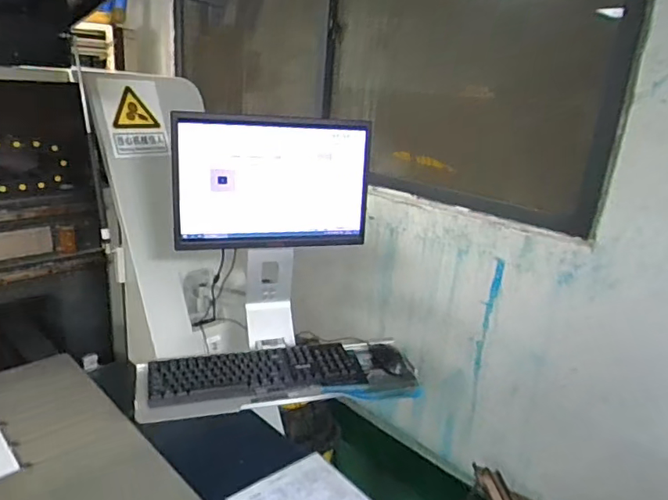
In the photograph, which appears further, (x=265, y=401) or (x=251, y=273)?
(x=251, y=273)

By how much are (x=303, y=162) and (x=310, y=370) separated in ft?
1.512

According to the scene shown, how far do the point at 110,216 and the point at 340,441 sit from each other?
146.8 cm

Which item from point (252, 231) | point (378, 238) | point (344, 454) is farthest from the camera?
point (344, 454)

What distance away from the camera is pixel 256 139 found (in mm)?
1096

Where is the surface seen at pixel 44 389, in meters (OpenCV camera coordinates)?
(-0.666, 0.322, 1.178)

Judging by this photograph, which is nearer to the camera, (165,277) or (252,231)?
(252,231)

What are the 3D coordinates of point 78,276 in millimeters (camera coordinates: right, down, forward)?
(-761, 80, 1524)

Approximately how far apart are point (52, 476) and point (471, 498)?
135.7 centimetres

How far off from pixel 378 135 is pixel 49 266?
4.444 feet

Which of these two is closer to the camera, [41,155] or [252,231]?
[252,231]

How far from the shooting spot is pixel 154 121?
51.75 inches

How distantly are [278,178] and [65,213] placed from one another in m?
0.727

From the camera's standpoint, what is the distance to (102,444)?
3.319 ft

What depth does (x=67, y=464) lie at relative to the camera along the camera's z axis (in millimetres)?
963

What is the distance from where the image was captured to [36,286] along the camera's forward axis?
1.459 metres

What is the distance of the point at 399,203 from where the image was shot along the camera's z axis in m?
1.889

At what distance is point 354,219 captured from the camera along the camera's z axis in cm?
121.1

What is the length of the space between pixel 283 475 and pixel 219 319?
1.659ft

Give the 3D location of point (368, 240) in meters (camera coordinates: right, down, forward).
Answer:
(0.131, -0.038, 1.970)

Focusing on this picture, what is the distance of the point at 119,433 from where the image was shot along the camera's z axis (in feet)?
3.433

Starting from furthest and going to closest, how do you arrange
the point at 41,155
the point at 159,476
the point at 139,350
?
the point at 41,155 > the point at 139,350 > the point at 159,476

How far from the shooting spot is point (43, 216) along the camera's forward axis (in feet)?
4.709
